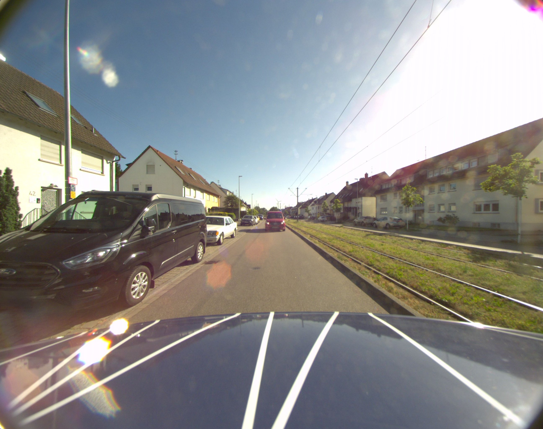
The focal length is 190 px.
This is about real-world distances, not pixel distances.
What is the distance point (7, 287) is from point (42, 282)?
0.31 m

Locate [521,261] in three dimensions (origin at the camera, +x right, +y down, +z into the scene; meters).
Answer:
(8.45, 1.52, 6.47)

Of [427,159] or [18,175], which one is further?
[427,159]

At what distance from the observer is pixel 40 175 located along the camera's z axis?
32.6ft

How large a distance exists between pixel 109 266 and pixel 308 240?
35.0 feet

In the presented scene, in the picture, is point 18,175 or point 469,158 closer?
point 18,175

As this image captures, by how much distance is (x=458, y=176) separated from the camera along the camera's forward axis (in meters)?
23.3

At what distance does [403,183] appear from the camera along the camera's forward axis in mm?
33742

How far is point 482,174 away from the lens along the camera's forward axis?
66.0ft

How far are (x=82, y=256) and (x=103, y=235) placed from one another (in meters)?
0.53

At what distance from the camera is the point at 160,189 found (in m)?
26.7

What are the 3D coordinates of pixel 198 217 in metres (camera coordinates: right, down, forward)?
(-2.40, 0.04, 6.19)

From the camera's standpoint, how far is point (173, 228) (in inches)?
183

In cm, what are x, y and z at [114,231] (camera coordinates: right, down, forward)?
(-268, 26, 324)

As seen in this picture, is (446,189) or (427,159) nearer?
(446,189)

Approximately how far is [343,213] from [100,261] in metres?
56.5

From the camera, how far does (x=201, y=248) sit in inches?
252

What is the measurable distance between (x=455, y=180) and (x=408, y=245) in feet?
70.6

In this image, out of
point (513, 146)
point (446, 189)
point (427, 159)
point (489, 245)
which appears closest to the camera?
point (489, 245)

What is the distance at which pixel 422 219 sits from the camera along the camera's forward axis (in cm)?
2957

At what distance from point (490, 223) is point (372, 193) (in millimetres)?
28281

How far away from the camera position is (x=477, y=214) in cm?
2136

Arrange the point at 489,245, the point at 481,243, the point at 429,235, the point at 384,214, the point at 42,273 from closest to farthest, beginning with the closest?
the point at 42,273, the point at 489,245, the point at 481,243, the point at 429,235, the point at 384,214
